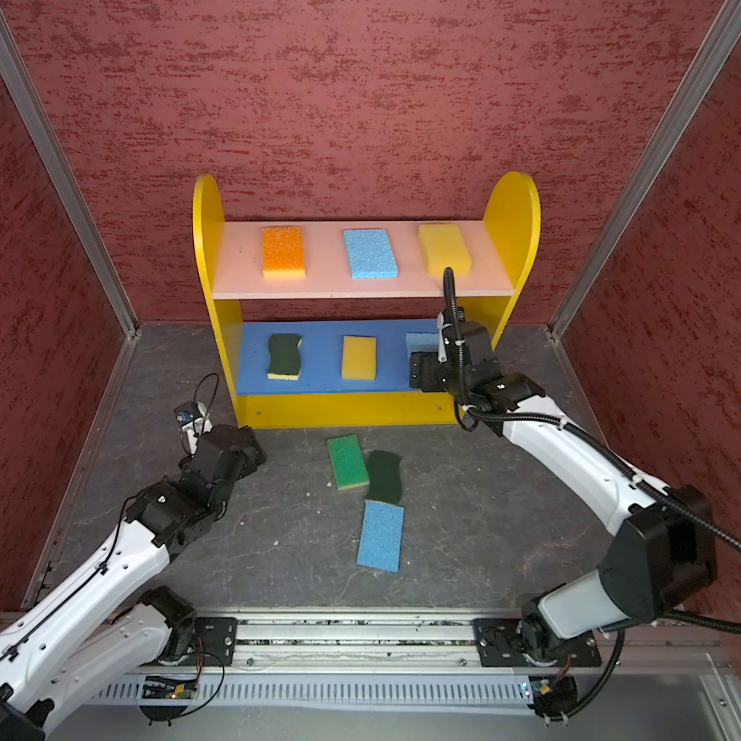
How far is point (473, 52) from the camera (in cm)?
75.9
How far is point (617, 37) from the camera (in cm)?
74.7
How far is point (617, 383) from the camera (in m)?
1.039
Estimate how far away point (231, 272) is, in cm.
74.7
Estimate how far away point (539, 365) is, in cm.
116.5
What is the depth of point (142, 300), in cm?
121.1
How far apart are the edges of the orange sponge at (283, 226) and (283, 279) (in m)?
0.116
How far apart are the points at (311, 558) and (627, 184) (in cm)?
100.7
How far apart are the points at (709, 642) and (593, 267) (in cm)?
78.9
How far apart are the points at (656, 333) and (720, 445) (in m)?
0.251
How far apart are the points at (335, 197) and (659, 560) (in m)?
0.829
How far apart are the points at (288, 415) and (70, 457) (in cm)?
49.8
